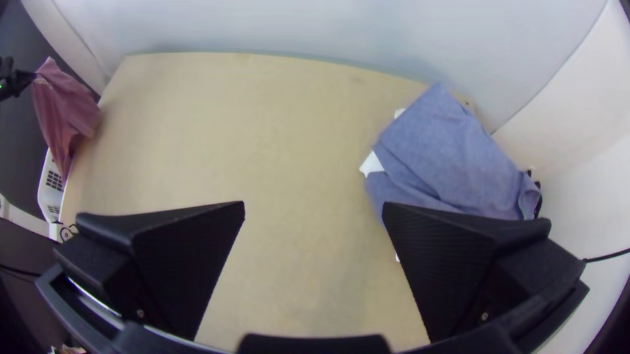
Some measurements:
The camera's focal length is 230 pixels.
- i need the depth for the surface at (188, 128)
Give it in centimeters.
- About 46.5 centimeters from the camera.
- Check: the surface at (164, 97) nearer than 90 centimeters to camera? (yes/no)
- Yes.
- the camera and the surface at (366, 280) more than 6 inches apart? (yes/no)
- Yes.
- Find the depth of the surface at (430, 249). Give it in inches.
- I'd estimate 2.6 inches.
